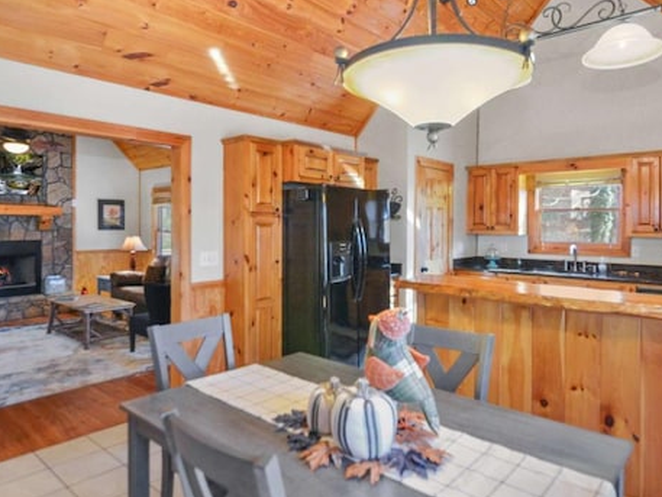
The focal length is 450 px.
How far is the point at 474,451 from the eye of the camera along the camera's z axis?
4.24ft

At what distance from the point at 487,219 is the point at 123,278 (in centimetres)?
524

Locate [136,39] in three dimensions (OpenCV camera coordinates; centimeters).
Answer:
(-125, -135, 295)

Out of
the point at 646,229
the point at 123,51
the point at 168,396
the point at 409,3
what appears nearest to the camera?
the point at 168,396

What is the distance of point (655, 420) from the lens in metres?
2.00

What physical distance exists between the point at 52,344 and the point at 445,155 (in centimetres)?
508

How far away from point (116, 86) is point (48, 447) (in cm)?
243

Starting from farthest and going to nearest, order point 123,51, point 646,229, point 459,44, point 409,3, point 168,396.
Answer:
1. point 646,229
2. point 409,3
3. point 123,51
4. point 168,396
5. point 459,44

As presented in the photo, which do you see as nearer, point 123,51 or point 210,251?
point 123,51

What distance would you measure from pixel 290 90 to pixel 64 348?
391cm

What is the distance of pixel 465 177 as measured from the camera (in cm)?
541

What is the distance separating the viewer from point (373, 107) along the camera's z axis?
185 inches

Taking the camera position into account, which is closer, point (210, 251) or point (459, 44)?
point (459, 44)

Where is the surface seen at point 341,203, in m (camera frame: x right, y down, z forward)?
(0.09, -0.39, 3.83)

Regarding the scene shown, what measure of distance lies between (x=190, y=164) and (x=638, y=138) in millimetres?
4277

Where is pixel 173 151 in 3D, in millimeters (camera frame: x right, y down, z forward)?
(-1240, -773, 3619)

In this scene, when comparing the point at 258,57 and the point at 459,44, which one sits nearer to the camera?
the point at 459,44

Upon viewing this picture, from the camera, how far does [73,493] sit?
253 cm

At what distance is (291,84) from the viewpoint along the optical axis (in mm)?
3900

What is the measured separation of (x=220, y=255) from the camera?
12.6ft

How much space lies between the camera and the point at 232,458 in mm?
933

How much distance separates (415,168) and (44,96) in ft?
10.5

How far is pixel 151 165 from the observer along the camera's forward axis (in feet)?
27.3
